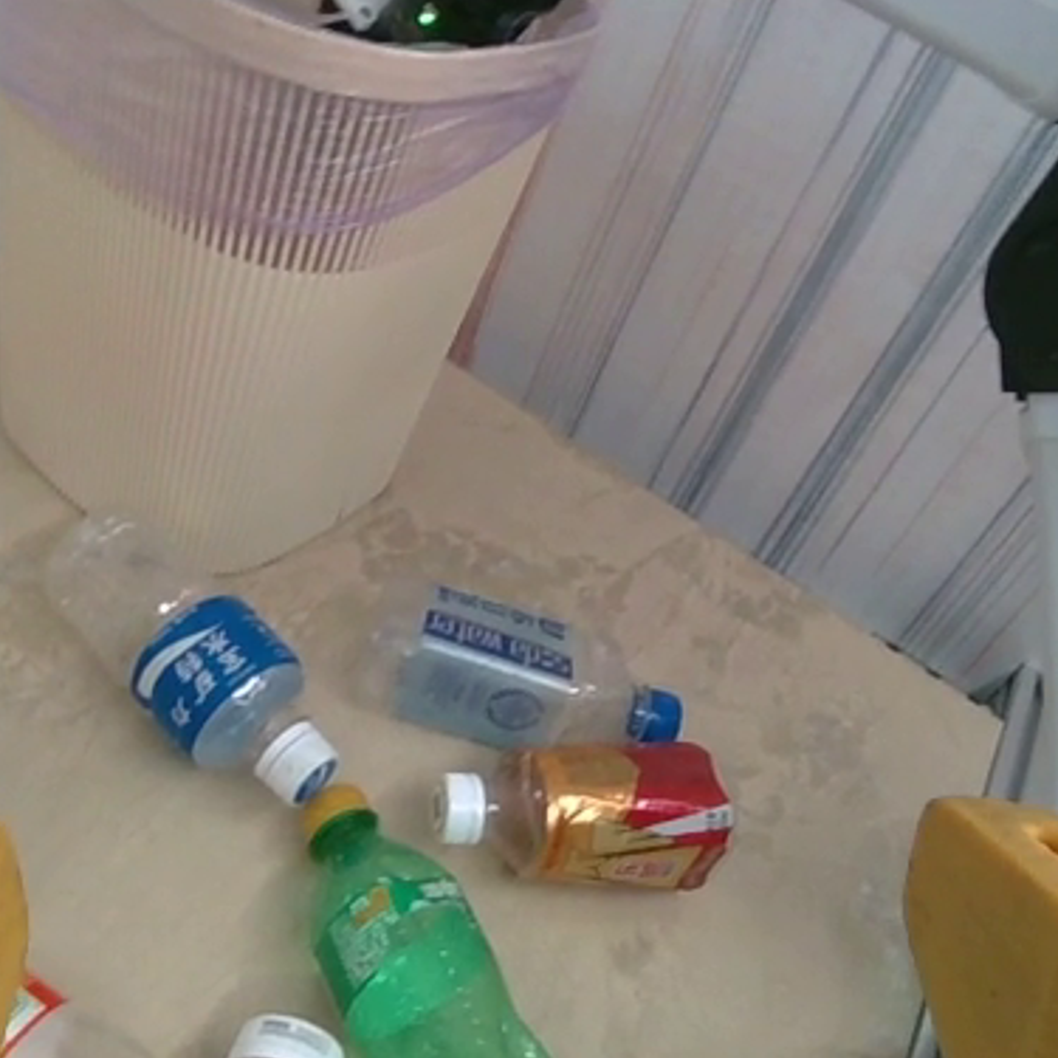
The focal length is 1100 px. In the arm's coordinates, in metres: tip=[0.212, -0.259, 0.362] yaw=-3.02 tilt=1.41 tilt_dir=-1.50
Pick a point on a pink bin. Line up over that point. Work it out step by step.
Pink bin: at (232, 320)
Going straight down, the gripper lands: below the image
Gap right in the image ≈ -0.049 m
Gap up in the image ≈ 0.361 m
Image right, in the arm's axes = (cos(yaw), sin(yaw)) = (cos(-3.02), sin(-3.02)) = (-0.993, -0.121)
Image up, in the arm's axes = (-sin(yaw), cos(yaw)) = (0.121, -0.993)
Move = gap right × image right + gap up × image up = -0.049 × (-0.993, -0.121) + 0.361 × (0.121, -0.993) = (0.092, -0.353) m
Goal = tip + move = (0.212, -0.259) + (0.092, -0.353) = (0.304, -0.612) m
Distance to move = √(0.092² + (-0.353)²) = 0.365 m
Lined up to begin with (within 0.02 m)? 0.365 ≥ 0.02, so no
